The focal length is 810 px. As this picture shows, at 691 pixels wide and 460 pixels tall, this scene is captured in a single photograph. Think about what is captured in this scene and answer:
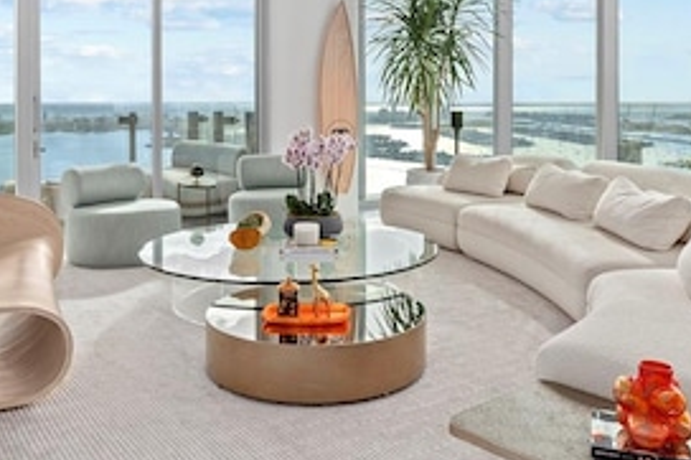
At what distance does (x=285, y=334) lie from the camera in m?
3.44

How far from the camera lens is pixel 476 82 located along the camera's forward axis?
7635mm

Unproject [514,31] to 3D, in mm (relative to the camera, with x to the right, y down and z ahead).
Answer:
(1602, -1889, 7496)

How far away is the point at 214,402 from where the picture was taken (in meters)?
3.29

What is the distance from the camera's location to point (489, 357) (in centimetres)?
378

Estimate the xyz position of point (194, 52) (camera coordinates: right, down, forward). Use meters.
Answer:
(-1.34, -1.58, 6.97)

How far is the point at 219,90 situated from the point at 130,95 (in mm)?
843

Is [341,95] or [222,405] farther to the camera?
[341,95]

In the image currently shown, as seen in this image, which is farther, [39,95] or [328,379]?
[39,95]

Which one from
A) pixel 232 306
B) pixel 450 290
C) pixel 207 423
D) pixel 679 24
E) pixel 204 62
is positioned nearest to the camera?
pixel 207 423

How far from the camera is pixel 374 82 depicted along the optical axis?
7.93m

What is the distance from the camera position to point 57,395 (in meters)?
3.34

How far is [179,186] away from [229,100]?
93 cm

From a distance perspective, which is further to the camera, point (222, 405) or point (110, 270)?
point (110, 270)

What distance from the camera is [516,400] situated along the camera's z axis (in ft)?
8.24

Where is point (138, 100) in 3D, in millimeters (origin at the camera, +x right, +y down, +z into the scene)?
(-1757, -1109, 6749)

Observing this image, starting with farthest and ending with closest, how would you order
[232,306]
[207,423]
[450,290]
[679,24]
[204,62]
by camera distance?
[204,62], [679,24], [450,290], [232,306], [207,423]

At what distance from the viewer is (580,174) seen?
5170mm

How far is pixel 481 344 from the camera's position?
3947 millimetres

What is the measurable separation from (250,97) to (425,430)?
195 inches

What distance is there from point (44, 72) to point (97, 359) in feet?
11.0

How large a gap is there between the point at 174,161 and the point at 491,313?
11.8 feet

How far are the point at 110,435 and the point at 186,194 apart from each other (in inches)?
166
